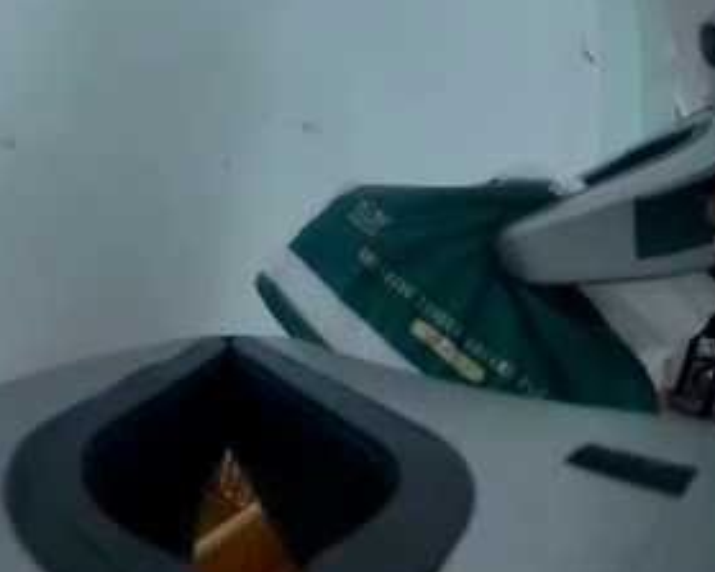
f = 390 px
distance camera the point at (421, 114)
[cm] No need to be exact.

About 44 centimeters from the camera.

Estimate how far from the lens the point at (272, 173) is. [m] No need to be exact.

Around 0.33 meters.

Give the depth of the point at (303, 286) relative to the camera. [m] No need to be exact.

Depth: 0.17 meters.

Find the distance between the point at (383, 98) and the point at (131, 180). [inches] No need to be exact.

The distance is about 11 inches.

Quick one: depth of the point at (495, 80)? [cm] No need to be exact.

Somewhere near 54 centimeters.

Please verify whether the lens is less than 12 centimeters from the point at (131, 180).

no

